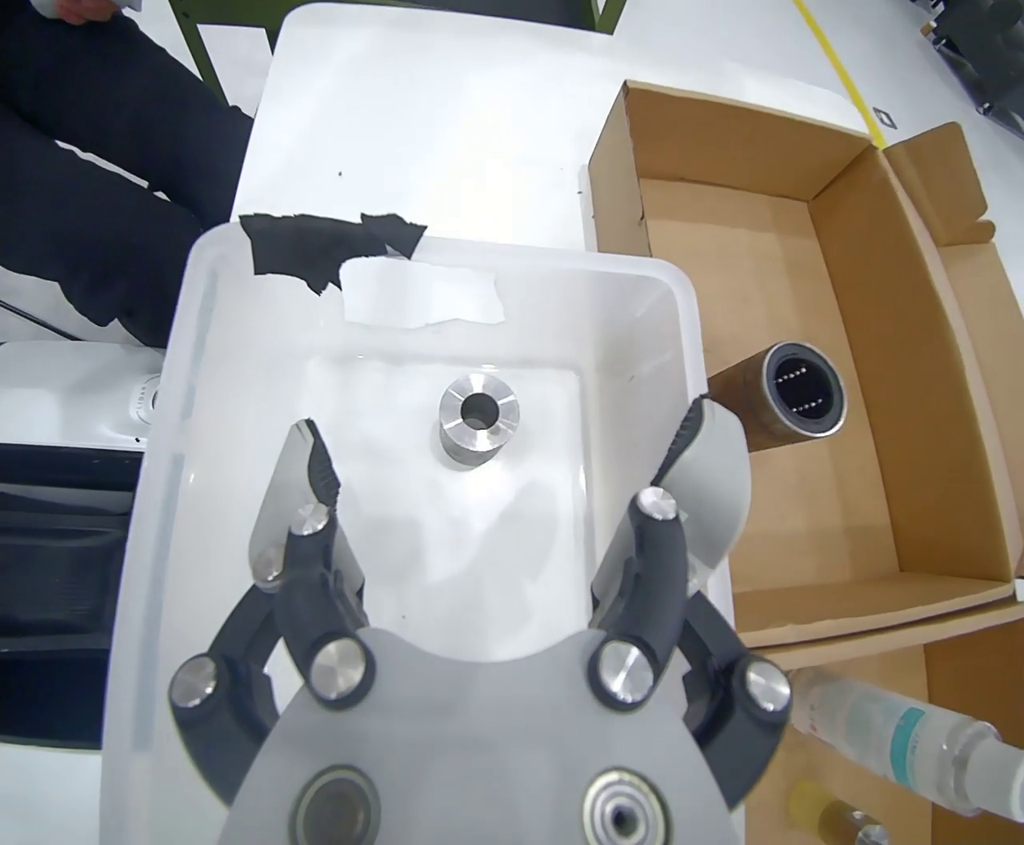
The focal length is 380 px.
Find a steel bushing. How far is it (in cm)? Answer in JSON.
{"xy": [480, 438], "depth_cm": 17.8}
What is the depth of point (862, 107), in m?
1.472
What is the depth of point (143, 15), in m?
1.006
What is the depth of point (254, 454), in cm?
20.5
